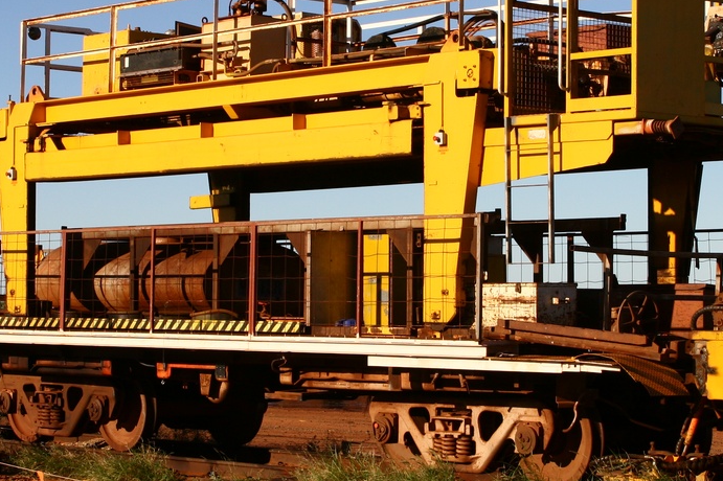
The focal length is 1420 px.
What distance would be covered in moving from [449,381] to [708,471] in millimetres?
2488

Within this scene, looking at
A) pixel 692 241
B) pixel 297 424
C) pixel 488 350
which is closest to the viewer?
pixel 488 350

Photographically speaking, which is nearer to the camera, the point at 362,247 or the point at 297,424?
the point at 362,247

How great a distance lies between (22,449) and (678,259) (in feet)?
24.9

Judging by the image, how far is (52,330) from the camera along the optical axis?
1616 cm

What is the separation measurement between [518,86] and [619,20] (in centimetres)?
183

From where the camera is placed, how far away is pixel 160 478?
14226 mm

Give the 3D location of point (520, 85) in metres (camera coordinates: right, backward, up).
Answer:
(1.52, -13.54, 1.49)

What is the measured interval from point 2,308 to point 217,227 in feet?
15.1

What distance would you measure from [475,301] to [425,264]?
1392mm

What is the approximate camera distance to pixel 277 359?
14390 millimetres

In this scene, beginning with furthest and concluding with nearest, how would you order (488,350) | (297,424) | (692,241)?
(297,424) → (692,241) → (488,350)

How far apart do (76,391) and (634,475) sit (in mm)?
7265

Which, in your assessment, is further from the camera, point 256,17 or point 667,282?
point 256,17

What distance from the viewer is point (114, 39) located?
17.6 meters

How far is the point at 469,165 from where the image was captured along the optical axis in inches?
533

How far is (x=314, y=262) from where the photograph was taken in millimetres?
14151

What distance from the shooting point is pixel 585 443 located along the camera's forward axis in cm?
1218

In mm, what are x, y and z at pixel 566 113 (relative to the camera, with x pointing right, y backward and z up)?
(1899, -13093, 1177)

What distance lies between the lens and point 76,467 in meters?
15.1

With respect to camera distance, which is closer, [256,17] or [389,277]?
[389,277]

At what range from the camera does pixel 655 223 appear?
1434cm

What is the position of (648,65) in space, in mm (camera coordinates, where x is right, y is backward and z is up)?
(2576, -12674, 1574)
